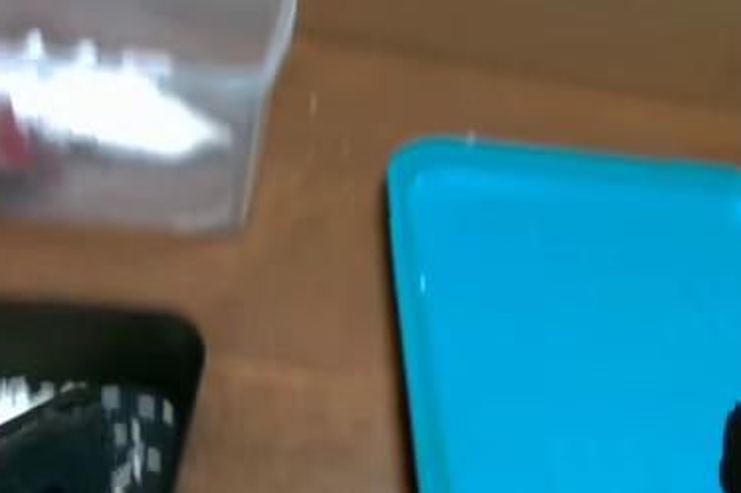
Relative to the gripper, is the teal tray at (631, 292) on the left?
A: Yes
B: No
Answer: B
Along the tool's pointing axis, how far past the tip is the teal tray?
A: 12.6 cm
B: 23.7 cm
Answer: B
